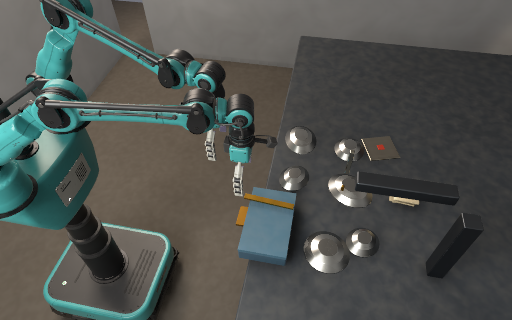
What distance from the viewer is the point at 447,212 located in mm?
1363

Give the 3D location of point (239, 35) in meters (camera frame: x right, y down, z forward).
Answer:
(-0.148, -1.114, 3.304)

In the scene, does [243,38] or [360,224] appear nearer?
[360,224]

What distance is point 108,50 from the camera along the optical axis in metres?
3.368

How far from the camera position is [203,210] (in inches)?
94.34

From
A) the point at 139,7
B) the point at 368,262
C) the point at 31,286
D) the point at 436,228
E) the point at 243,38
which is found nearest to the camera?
the point at 368,262

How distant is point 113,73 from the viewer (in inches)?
134.46

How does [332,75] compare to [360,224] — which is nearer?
[360,224]

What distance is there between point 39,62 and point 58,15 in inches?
10.39

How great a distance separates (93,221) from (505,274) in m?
1.559

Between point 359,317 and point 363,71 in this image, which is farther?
point 363,71

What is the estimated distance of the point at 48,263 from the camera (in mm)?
2160

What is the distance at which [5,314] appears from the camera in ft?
6.454

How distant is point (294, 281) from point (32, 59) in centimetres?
235.4

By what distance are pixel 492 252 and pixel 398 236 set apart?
30.9 centimetres

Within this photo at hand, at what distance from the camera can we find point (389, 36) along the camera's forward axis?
3.037m

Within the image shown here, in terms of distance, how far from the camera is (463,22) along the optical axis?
111.81 inches

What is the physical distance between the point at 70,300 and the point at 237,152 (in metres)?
1.370

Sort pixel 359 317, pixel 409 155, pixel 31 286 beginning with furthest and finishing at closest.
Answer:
pixel 31 286 > pixel 409 155 > pixel 359 317

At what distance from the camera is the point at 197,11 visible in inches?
126.48

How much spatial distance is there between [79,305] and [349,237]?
1327 millimetres

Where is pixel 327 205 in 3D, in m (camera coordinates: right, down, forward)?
(0.269, 0.171, 1.389)

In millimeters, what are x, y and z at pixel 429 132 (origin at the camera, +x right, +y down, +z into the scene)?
(772, -122, 1644)
